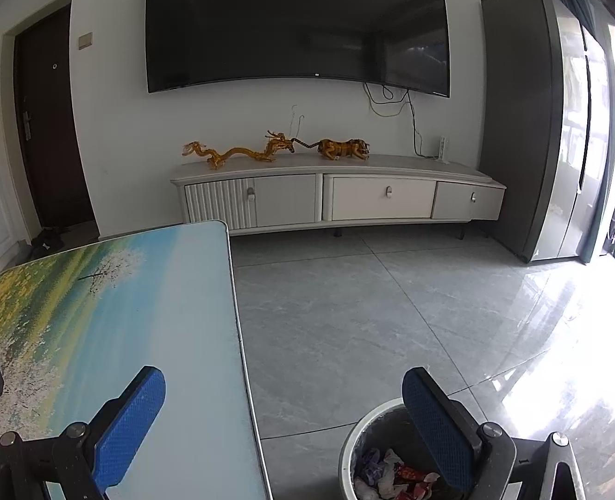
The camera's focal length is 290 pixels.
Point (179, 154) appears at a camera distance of 50 inches.
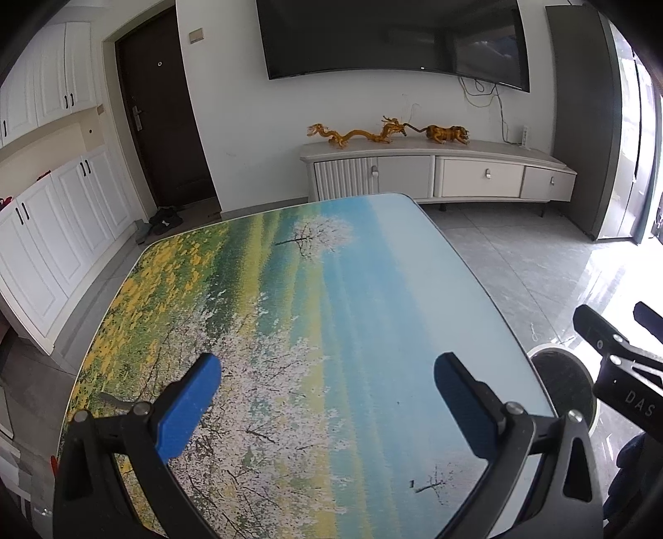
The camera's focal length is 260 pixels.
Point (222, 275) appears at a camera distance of 14 inches.
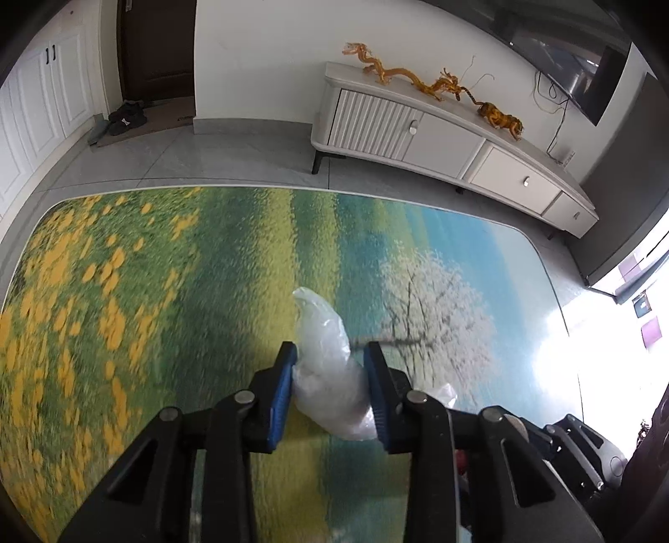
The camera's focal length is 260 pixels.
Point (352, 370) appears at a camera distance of 4 inches.
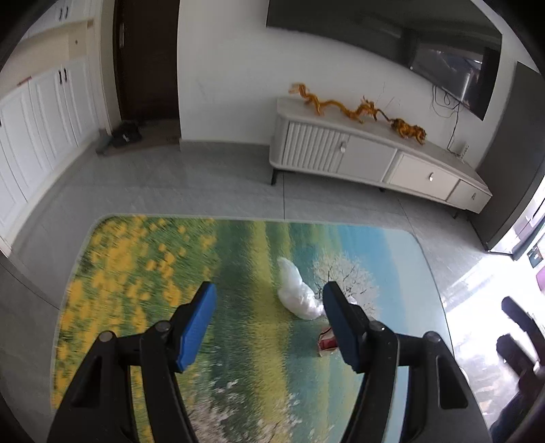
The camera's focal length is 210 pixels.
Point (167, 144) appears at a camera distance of 52 inches.
